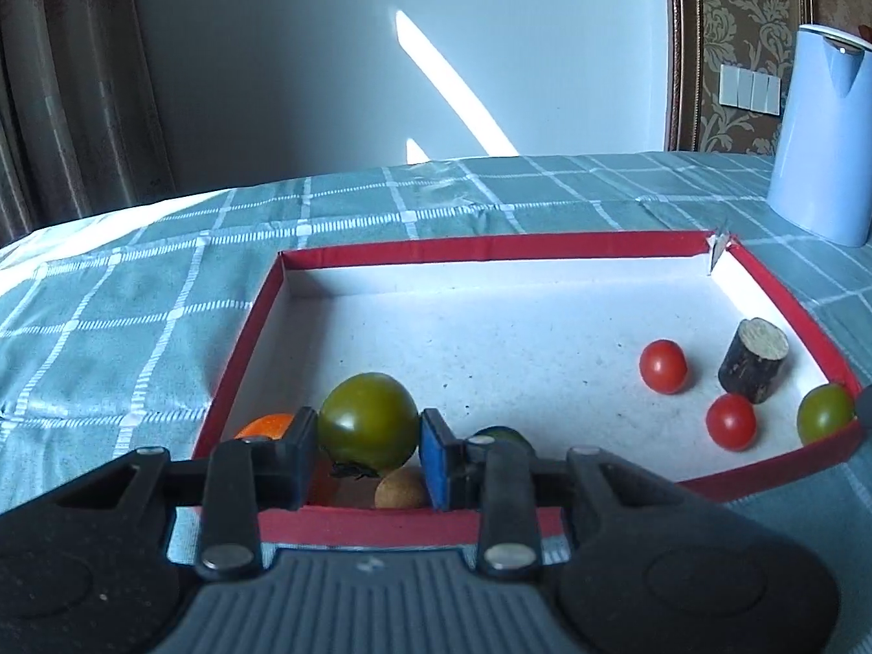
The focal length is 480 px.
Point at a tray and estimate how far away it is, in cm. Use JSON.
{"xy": [578, 246], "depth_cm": 29.3}
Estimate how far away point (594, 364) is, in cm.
23.5
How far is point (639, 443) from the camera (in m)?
0.188
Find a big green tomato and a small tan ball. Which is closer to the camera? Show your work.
Big green tomato: at (368, 421), depth: about 13.7 cm
Small tan ball: at (401, 488), depth: about 16.1 cm
Compare the depths: 13.7 < 16.1
Closer: big green tomato
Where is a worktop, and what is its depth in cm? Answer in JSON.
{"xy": [80, 344], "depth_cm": 29.2}
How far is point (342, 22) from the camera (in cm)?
92.7
